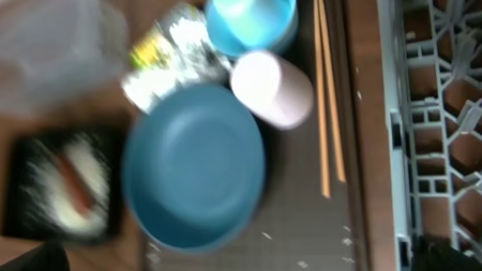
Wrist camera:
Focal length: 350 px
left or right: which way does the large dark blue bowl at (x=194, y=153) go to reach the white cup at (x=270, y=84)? right
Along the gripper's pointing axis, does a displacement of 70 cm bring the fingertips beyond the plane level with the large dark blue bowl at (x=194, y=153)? yes
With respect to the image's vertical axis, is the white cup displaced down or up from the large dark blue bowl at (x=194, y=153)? up
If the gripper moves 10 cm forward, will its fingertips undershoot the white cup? yes
